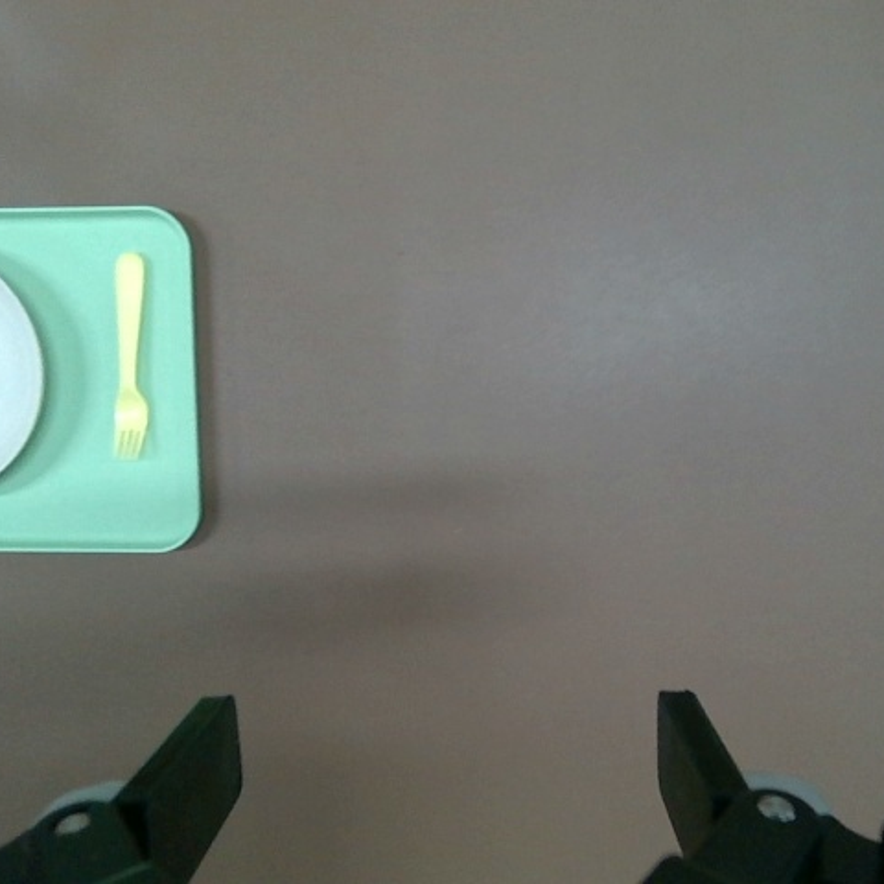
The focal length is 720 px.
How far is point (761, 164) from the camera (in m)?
0.524
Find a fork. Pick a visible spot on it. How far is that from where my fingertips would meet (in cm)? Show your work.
Where the fingertips would meet: pixel (449, 704), depth ≈ 16.4 cm
Fork: pixel (129, 267), depth ≈ 54.5 cm
Ahead = object depth − fingertip depth = 54.5 − 16.4 = 38.1 cm
Right of the fingertips ≈ -27.1 cm
Down from the fingertips ≈ -19.6 cm
Total distance = √(ahead² + right² + down²) = √(38.1² + (-27.1)² + (-19.6)²) = 50.7 cm
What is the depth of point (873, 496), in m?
0.539
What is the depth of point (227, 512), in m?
0.562
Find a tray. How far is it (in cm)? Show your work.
Position in the image: (69, 498)
Opposite edges: (51, 209), (51, 549)
Size in pixels = 549 − 209 = 340 px
True size ≈ 26.7 cm
Distance from the camera = focal length × true size ÷ size in pixels = 720 × 26.7 ÷ 340 = 56.5 cm
